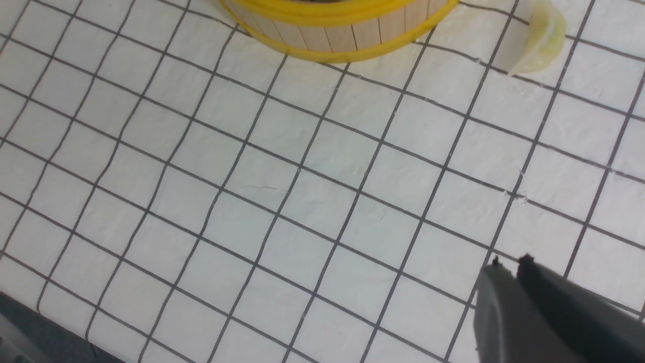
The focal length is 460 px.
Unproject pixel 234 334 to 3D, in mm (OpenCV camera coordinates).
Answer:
(-69, 101, 321)

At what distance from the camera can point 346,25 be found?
29.6 centimetres

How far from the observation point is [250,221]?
0.334 meters

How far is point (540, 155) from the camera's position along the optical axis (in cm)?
31.1

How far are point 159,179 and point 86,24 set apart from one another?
15.7 centimetres

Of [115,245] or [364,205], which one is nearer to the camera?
[364,205]

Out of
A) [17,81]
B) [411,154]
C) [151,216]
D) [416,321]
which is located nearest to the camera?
[416,321]

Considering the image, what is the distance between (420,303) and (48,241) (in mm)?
287

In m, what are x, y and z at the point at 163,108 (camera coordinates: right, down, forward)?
(-0.133, -0.064, 0.362)

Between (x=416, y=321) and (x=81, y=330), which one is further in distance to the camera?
(x=81, y=330)

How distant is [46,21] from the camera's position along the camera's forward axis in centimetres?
39.5

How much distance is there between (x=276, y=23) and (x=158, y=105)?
12.3 cm

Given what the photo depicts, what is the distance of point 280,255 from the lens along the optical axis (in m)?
0.326

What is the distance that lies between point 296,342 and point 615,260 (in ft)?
0.701

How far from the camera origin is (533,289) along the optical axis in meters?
0.096

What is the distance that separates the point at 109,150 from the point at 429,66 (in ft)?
0.839

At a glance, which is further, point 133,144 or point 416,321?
point 133,144

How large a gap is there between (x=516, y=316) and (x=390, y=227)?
0.229 metres

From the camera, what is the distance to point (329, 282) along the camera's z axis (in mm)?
317

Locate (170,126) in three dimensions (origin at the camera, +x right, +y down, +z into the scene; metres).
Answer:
(-0.126, -0.049, 0.358)

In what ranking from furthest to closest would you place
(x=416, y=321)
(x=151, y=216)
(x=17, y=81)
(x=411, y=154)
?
(x=17, y=81) > (x=151, y=216) > (x=411, y=154) > (x=416, y=321)

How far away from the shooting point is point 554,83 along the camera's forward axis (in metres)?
0.318

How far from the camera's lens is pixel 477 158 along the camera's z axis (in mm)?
317
